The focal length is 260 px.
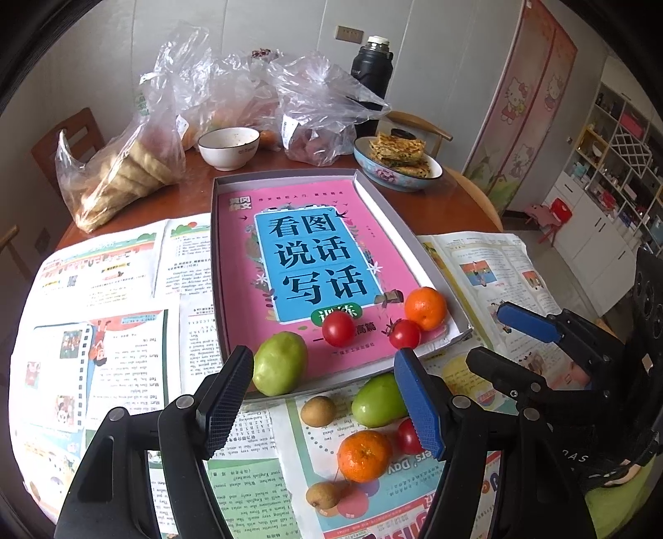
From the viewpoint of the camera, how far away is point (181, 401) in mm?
71

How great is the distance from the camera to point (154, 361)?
0.190m

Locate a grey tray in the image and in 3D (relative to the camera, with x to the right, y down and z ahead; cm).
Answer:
[408, 232], at (10.0, -6.2, 29.8)

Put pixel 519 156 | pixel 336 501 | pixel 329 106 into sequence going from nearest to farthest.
pixel 336 501, pixel 329 106, pixel 519 156

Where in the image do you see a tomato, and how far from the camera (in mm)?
(408,436), 166 mm

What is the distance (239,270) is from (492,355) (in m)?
0.239

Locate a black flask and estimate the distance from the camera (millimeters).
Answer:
[371,79], 457 millimeters

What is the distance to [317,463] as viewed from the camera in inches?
6.47

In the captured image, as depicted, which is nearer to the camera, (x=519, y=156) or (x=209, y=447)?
(x=209, y=447)

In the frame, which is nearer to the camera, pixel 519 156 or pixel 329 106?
pixel 329 106

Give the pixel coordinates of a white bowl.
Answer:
[228, 147]

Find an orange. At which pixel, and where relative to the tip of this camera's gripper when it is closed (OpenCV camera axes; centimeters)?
(424,308), offset (9.0, -1.3, 9.0)

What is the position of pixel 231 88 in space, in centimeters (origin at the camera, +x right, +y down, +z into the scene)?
(-16.7, -34.6, 33.3)

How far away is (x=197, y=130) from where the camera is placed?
384 millimetres

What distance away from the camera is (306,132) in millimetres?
394

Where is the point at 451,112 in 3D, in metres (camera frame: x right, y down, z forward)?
(0.721, -0.987, 1.097)

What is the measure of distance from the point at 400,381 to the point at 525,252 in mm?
509

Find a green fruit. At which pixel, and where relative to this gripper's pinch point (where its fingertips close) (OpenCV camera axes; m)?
[378, 400], offset (0.038, 0.049, 0.038)

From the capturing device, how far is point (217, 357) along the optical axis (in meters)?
0.207

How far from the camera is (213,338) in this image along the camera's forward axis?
8.57 inches

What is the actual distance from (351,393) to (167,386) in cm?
16.3

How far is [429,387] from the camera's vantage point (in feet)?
0.275

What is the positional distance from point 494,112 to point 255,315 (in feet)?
5.997
